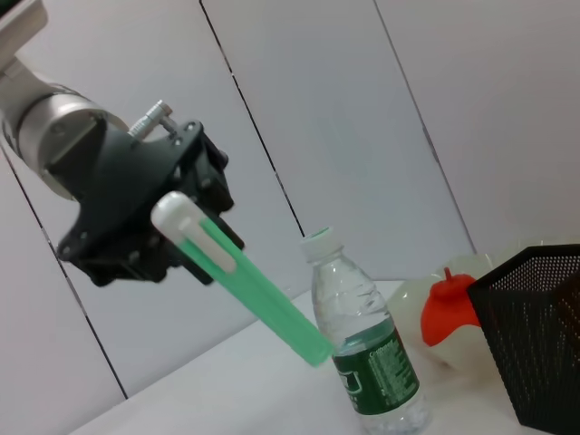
<question>Taking the fruit plate near (x=412, y=304) as the reference, how far behind it is point (x=301, y=104) in depth? Answer in a sentence.</question>
<answer>Point (x=301, y=104) sits 27.2 cm further back.</answer>
<question>Report the point-to-point distance between the fruit plate near (x=412, y=304) and point (x=466, y=332). Tell me briefly.</question>
<answer>15.7 cm or so.</answer>
<question>how much behind point (x=466, y=332) is point (x=143, y=373)
Answer in a sentence.</question>
<answer>Depth difference is 45.1 cm.</answer>
<question>Who's closer to the camera, point (x=528, y=92) or point (x=478, y=154)? Answer in a sentence.</question>
<answer>Point (x=528, y=92) is in front.</answer>
